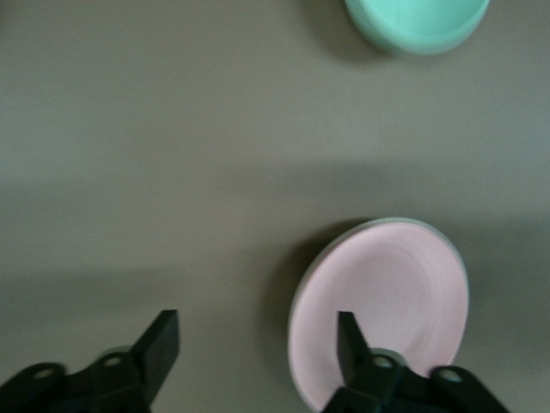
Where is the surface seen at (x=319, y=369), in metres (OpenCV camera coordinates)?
(0.037, 0.143, 0.298)

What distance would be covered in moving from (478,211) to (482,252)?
48mm

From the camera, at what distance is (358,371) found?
0.358ft

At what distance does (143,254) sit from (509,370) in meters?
0.447

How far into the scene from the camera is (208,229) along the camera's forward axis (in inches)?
11.58

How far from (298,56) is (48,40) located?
0.194m

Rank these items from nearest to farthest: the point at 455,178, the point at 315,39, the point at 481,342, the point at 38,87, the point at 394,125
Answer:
the point at 38,87 < the point at 315,39 < the point at 394,125 < the point at 455,178 < the point at 481,342

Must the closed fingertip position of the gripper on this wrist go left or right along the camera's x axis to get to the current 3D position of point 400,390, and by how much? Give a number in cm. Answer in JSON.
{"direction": "right", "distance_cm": 4.8}

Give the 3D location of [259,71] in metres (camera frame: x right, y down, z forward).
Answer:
(-0.016, -0.119, 0.286)

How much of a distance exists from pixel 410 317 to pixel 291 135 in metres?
0.215

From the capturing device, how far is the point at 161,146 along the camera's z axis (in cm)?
27.5

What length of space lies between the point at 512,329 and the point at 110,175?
472 millimetres

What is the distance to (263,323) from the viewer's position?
1.049 feet

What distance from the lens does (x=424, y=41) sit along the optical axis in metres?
0.277

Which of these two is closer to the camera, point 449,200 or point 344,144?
point 344,144

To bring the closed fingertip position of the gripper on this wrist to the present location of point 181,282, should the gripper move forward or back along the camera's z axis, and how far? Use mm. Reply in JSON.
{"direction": "forward", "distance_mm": 130}

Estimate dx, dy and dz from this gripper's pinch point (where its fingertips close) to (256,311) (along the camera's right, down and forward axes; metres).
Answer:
(-0.010, 0.033, 0.152)

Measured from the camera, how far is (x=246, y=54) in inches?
11.07

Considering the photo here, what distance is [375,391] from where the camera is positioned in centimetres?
9.4

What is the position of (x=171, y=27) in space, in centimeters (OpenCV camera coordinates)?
(-8.5, -14.6, 26.4)

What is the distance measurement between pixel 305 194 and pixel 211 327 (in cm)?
15.0

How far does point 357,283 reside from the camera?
12.27 inches

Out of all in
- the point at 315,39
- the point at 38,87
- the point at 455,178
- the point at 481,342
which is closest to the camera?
the point at 38,87

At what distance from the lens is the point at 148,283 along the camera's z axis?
0.943ft

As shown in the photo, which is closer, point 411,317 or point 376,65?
point 376,65

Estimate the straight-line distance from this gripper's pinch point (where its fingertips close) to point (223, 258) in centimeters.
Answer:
14.4

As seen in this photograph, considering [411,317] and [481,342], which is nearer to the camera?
[411,317]
